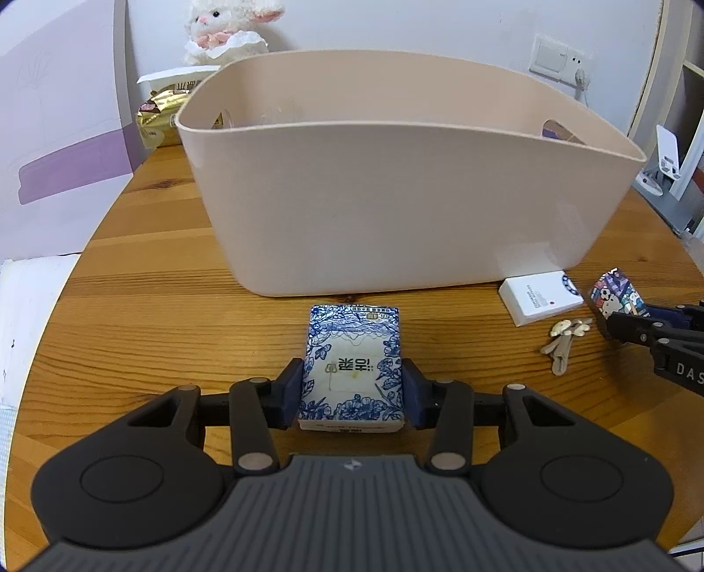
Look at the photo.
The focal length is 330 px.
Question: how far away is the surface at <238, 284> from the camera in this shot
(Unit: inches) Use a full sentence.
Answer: Looking through the camera, the surface at <238, 284> is about 8.5in away.

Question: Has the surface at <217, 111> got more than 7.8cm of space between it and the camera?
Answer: yes

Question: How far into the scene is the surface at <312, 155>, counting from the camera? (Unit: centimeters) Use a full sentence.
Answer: From the lens, the surface at <312, 155> is about 12.0cm away.

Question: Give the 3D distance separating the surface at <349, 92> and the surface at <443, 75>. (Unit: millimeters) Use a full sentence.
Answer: The surface at <349, 92> and the surface at <443, 75> are 97mm apart.

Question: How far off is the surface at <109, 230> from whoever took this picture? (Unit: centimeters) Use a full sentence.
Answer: The surface at <109, 230> lies at roughly 25.5cm from the camera.

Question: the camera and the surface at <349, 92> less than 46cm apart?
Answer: yes

